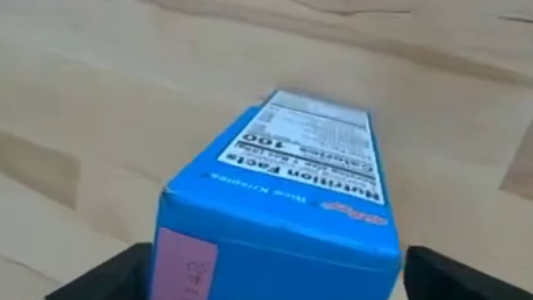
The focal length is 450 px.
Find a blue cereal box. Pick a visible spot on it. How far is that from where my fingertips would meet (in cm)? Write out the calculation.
Where the fingertips would meet: pixel (287, 266), depth ≈ 10.9 cm
Blue cereal box: pixel (277, 266), depth ≈ 7.9 cm
Forward = object depth - fingertip depth = 7.9 - 10.9 = -3.0 cm
Right of the fingertips ≈ -0.5 cm
Down from the fingertips ≈ -0.5 cm
Distance = √(forward² + right² + down²) = √((-3.0)² + (-0.5)² + (-0.5)²) = 3.1 cm
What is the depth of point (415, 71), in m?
0.17
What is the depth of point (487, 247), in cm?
18.6
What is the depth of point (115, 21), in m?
0.20
